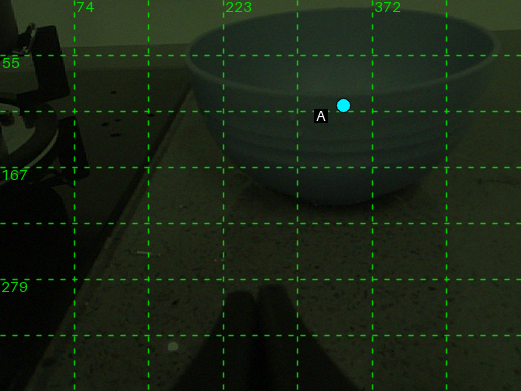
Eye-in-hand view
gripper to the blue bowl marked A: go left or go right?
Right
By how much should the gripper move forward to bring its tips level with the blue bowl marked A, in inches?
About 3.9 inches
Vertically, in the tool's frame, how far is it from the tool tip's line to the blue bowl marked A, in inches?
Up by 1.0 inches
